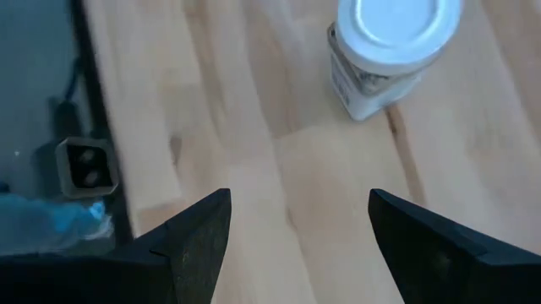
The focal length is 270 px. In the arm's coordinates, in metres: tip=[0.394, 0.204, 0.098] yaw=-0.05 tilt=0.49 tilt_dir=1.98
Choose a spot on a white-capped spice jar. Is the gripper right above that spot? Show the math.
White-capped spice jar: pixel (390, 35)
Where the gripper would land: (320, 188)
Offset right in the picture: about 0.034 m
Offset up in the picture: about 0.063 m
Picture right, in the arm's axes = (cos(yaw), sin(yaw)) = (cos(-0.05), sin(-0.05)) = (0.999, -0.050)
Picture up, in the arm's axes = (-sin(yaw), cos(yaw)) = (0.050, 0.999)
Move = offset right * picture right + offset up * picture up = 0.034 * (0.999, -0.050) + 0.063 * (0.050, 0.999) = (0.037, 0.061) m
New position = tip + move = (0.394, 0.204) + (0.037, 0.061) = (0.431, 0.265) m
Distance to move = sqrt(0.037^2 + 0.061^2) = 0.071 m
Lined up (within 0.02 m)? 0.071 >= 0.02, so no
